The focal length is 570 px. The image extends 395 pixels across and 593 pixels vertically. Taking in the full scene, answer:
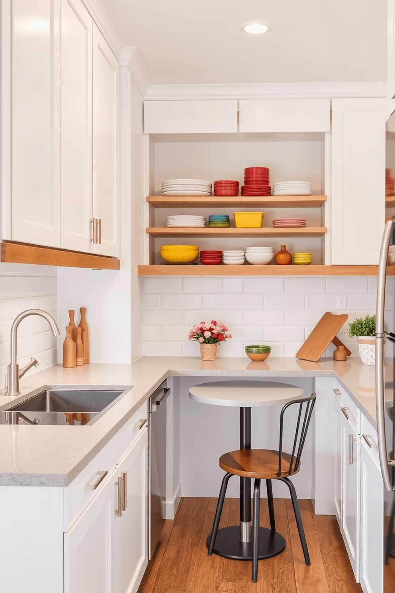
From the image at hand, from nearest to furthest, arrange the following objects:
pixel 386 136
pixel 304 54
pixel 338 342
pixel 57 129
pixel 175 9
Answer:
1. pixel 386 136
2. pixel 57 129
3. pixel 175 9
4. pixel 304 54
5. pixel 338 342

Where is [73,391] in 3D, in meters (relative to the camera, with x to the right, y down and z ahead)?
(-0.55, 0.42, 2.54)

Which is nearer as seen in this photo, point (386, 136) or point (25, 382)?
point (386, 136)

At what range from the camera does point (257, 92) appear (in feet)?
11.4

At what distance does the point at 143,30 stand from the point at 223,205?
1.20m

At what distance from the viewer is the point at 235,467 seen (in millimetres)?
2727

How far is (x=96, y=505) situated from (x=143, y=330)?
2084 millimetres

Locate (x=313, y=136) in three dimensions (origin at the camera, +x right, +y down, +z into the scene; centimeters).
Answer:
(73, -100, 361)

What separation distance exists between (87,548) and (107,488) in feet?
0.80

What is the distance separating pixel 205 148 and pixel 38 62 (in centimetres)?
198

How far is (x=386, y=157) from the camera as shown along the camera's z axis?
177 cm

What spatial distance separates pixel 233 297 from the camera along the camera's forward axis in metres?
3.75

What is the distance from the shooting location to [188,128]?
3479mm

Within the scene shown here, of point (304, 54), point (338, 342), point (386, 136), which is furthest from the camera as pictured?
point (338, 342)

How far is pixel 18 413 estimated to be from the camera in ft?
6.97

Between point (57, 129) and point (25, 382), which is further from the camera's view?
point (25, 382)

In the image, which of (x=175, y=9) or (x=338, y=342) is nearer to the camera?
(x=175, y=9)

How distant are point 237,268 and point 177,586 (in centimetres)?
174

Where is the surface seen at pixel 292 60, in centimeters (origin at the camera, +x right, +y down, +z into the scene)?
(51, -127, 309)

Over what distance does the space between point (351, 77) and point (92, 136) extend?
1.66 metres

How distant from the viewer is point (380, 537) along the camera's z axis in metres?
1.94

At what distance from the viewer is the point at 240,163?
3.79 m

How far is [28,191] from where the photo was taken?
6.01ft
